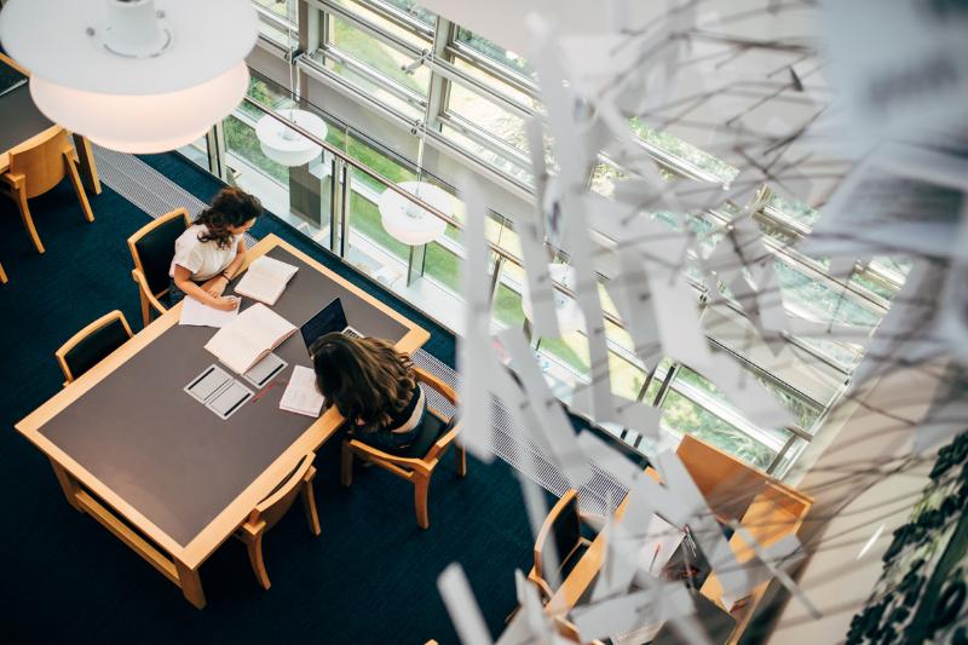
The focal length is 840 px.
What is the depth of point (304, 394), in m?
4.395
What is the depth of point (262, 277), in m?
4.883
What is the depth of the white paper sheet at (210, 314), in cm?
464.1
